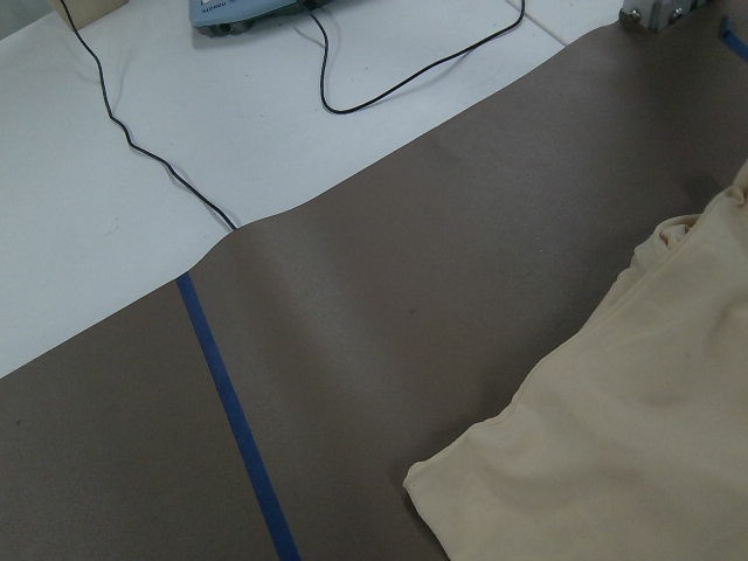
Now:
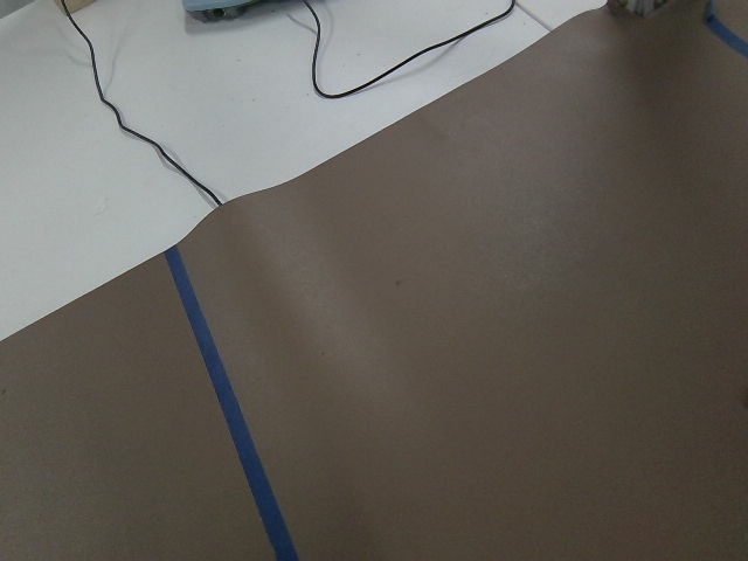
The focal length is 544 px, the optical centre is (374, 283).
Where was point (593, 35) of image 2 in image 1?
[606, 52]
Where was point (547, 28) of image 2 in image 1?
[558, 40]
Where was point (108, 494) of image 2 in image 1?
[123, 529]
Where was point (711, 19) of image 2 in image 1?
[727, 34]
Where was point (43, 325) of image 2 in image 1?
[56, 354]
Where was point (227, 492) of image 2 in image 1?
[242, 528]
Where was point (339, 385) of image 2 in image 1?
[354, 417]
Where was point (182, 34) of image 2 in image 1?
[190, 49]
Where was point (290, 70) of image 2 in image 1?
[298, 86]
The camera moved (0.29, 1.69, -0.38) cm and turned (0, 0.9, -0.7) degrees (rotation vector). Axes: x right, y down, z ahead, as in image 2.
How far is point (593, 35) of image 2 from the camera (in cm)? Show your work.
Match in image 1: (606, 52)
Lens distortion: small
With the camera's turn undone = (606, 52) rotated by (0, -0.9, 0.7) degrees = (599, 56)
Shift in y = 56 - 35 = 21 px
Pixels from centre = 56 - 283 = -227 px
Depth = (focal length × move down - pixels from centre × move ahead) / shift = (544 × 1.69 - (-227) × (-0.38)) / 21 = (919.36 - 86.26) / 21 = 833.1 / 21 = 39.7 cm
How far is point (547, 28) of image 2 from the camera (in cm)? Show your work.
Match in image 1: (558, 40)
Lens distortion: small
With the camera's turn undone = (558, 40) rotated by (0, -0.9, 0.7) degrees = (551, 43)
Shift in y = 43 - 28 = 15 px
Pixels from centre = 43 - 283 = -240 px
Depth = (focal length × move down - pixels from centre × move ahead) / shift = (544 × 1.69 - (-240) × (-0.38)) / 15 = (919.36 - 91.2) / 15 = 828.16 / 15 = 55.2 cm
